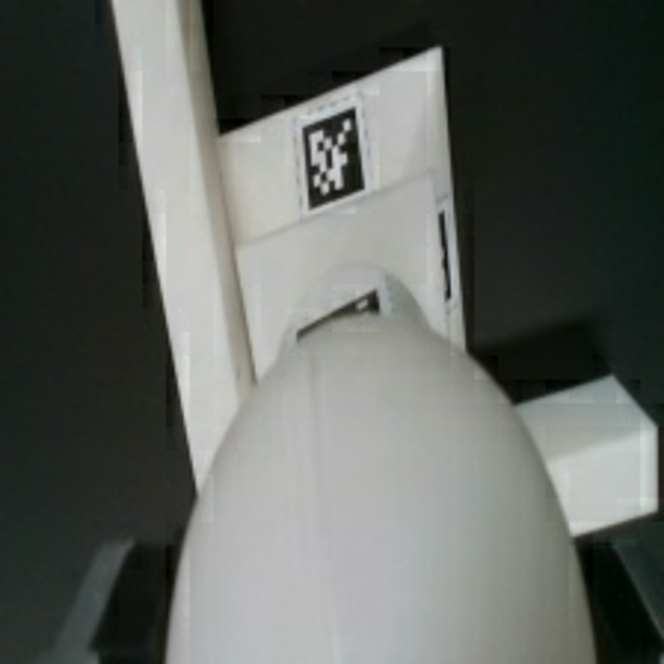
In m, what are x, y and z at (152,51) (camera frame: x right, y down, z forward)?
(-0.059, -0.050, 0.151)

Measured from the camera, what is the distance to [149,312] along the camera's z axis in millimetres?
195

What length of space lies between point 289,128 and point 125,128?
0.066 metres

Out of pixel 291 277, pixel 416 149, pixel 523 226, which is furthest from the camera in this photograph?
pixel 523 226

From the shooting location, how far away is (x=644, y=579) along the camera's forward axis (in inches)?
2.91

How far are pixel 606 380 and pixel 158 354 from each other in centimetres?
18.6

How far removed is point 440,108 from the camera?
170 mm

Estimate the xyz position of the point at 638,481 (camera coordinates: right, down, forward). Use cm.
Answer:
(11.1, 3.2, 17.3)

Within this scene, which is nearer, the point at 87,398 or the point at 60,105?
the point at 60,105

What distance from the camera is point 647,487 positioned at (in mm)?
173

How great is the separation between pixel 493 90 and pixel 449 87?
17mm

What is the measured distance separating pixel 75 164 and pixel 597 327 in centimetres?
21.4

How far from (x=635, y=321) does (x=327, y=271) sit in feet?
0.476

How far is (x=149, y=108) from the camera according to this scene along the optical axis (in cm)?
15.4

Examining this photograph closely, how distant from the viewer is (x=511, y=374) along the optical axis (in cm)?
19.9

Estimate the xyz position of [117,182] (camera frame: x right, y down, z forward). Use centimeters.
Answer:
(-8.7, -3.2, 18.6)

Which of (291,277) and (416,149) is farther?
(416,149)

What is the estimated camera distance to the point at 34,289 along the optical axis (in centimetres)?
19.3

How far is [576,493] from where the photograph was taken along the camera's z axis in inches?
6.86

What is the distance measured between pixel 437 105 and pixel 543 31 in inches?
1.78

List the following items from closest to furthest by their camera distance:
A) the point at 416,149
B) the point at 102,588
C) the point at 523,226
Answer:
the point at 102,588 < the point at 416,149 < the point at 523,226

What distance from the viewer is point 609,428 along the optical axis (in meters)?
0.176
